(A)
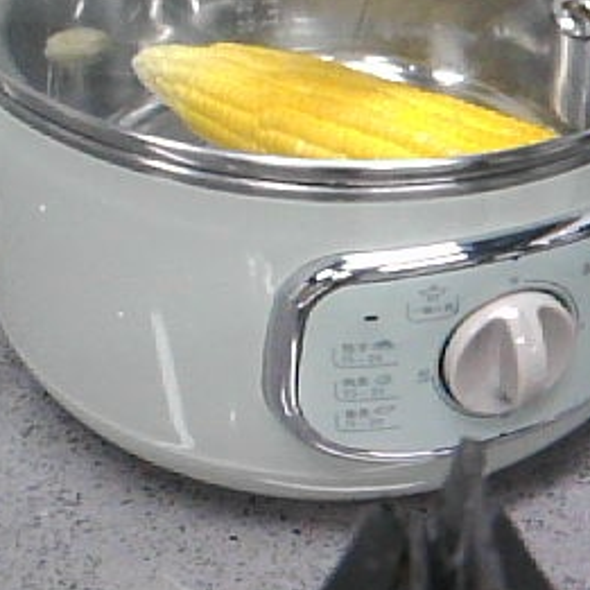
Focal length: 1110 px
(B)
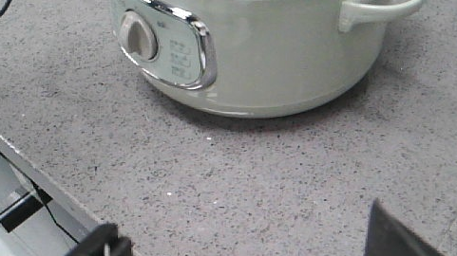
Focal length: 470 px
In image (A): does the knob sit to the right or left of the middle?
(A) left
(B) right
(B) right
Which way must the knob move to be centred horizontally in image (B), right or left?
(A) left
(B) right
(B) right
